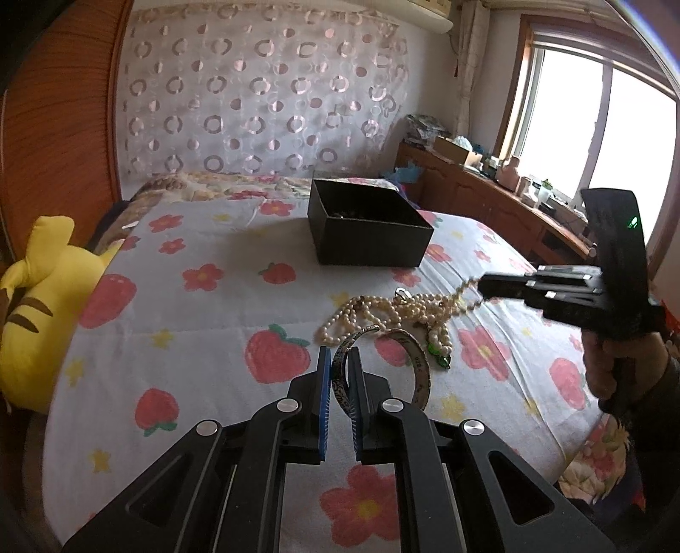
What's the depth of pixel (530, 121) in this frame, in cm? 130.8 cm
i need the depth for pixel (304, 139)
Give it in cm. 181.7 cm
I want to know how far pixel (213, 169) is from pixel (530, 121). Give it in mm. 2529 mm
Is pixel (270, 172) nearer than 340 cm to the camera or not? yes
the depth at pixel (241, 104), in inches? 57.4 in
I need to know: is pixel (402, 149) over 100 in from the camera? no
